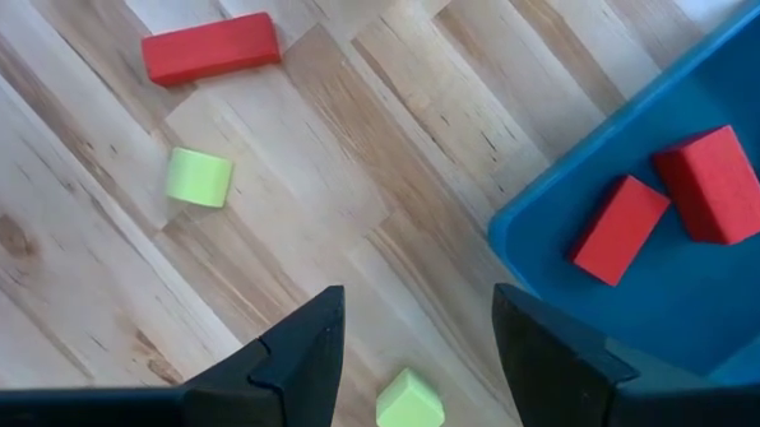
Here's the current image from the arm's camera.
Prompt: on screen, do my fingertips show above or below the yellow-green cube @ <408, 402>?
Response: The fingertips appear above the yellow-green cube @ <408, 402> in the shot.

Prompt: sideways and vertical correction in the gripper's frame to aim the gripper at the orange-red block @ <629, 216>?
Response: To center the orange-red block @ <629, 216> on the tool axis, the gripper moves 5.2 inches to the right and 0.8 inches down.

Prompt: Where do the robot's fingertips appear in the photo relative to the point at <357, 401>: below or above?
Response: The robot's fingertips appear above the point at <357, 401> in the photo.

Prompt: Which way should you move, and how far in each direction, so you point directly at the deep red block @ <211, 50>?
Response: Lining the jaws up with the deep red block @ <211, 50> requires a translation of 4.4 inches to the left and 2.8 inches up.

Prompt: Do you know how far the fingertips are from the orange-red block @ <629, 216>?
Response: The gap from the gripper tips to the orange-red block @ <629, 216> is around 7.5 inches.

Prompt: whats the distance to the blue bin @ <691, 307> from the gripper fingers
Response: The blue bin lies roughly 9.6 inches from the fingertips.

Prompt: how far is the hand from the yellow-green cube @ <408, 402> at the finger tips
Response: The distance from the fingertips to the yellow-green cube @ <408, 402> is 5.9 inches.

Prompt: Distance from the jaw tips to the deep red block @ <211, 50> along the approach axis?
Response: Projected onto the approach axis, the distance from the fingertips to the deep red block @ <211, 50> comes to 6.5 inches.

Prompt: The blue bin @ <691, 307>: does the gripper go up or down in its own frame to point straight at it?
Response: To aim directly at the blue bin @ <691, 307>, the end effector must shift, in its own frame, down.

